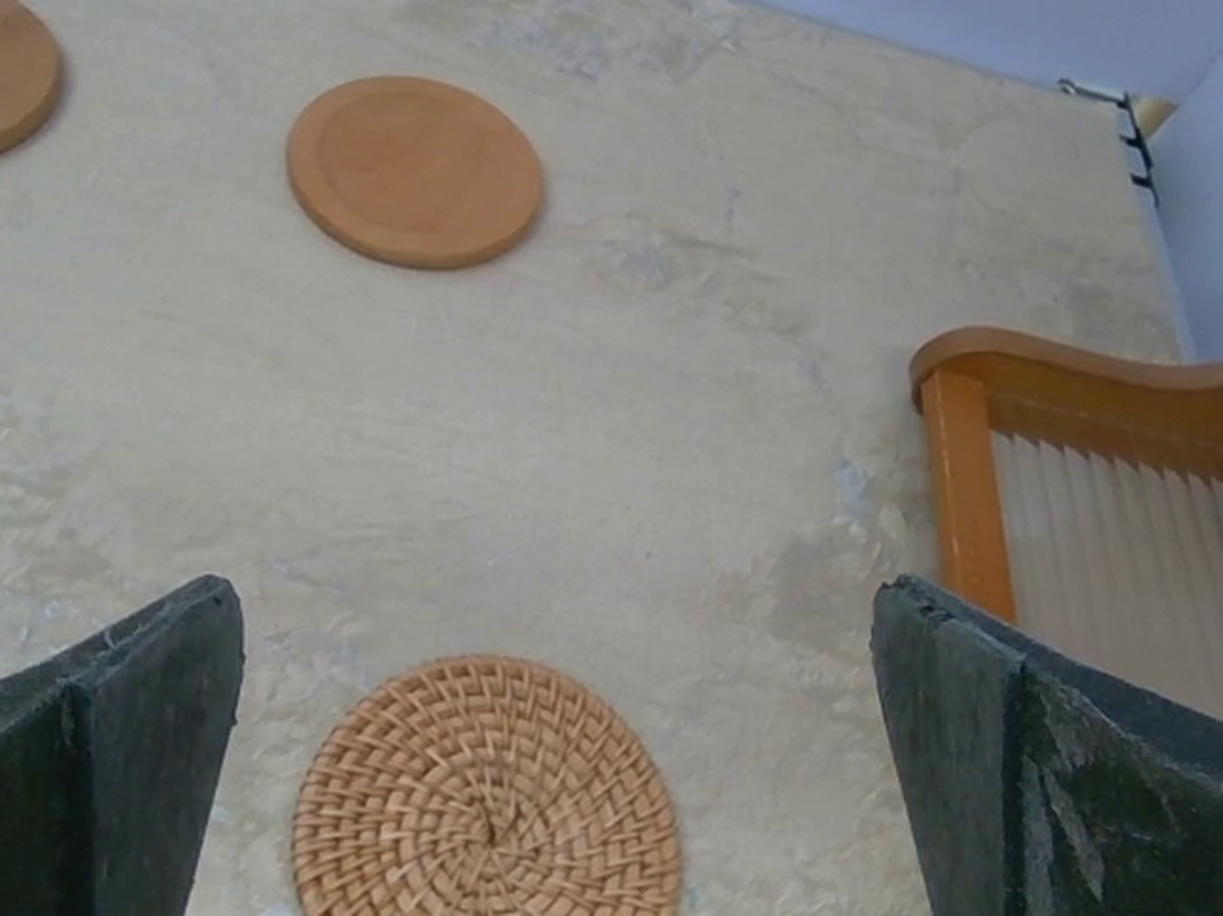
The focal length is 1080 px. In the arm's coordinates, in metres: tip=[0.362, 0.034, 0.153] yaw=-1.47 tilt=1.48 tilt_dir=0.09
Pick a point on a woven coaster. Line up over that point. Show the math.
Woven coaster: pixel (484, 835)
Going straight down, the gripper lands at: (437, 857)
Offset right in the picture: about 0.011 m
Offset up in the picture: about 0.007 m
Picture right, in the arm's axes = (cos(yaw), sin(yaw)) = (cos(-1.47), sin(-1.47)) = (0.101, -0.995)
Picture up, in the arm's axes = (-sin(yaw), cos(yaw)) = (0.995, 0.101)
Move = offset right * picture right + offset up * picture up = 0.011 * (0.101, -0.995) + 0.007 * (0.995, 0.101) = (0.008, -0.010) m
Goal = tip + move = (0.362, 0.034) + (0.008, -0.010) = (0.370, 0.024) m
Length of the move = sqrt(0.008^2 + (-0.010)^2) = 0.013 m
Lined up before moving (within 0.02 m)? 0.013 < 0.02, so yes
